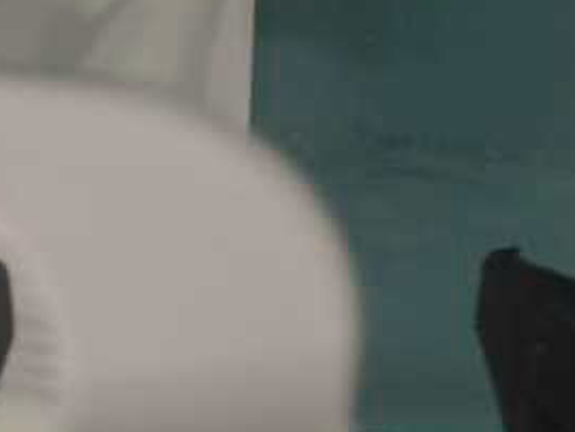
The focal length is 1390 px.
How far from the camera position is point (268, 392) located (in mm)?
84

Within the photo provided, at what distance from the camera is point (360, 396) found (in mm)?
238

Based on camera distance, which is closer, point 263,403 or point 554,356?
point 263,403

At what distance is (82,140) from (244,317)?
14mm

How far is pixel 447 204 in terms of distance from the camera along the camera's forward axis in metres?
0.217

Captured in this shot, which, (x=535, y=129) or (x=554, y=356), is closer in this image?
(x=554, y=356)

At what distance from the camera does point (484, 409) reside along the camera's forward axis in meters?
0.235

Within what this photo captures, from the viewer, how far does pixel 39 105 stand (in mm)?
76

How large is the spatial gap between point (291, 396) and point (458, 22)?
12.7cm

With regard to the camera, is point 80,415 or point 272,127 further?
point 272,127

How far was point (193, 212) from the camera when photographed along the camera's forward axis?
0.078m

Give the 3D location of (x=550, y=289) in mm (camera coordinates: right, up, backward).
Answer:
(27, -8, -147)

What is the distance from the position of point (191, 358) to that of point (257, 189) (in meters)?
0.012

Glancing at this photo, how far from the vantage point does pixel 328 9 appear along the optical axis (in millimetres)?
204

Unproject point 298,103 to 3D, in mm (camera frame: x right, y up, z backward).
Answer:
(2, 17, -212)

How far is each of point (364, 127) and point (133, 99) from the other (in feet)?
0.452

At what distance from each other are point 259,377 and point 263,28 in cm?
12.9

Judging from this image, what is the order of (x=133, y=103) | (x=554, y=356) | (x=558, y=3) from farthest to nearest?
(x=558, y=3)
(x=554, y=356)
(x=133, y=103)

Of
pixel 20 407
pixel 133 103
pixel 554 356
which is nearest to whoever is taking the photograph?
pixel 133 103

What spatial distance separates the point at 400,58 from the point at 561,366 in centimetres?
7.8

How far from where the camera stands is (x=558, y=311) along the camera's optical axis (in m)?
0.139

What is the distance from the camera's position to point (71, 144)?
0.253 ft

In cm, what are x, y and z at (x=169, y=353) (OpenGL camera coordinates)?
(-0.7, -0.8, -8.3)
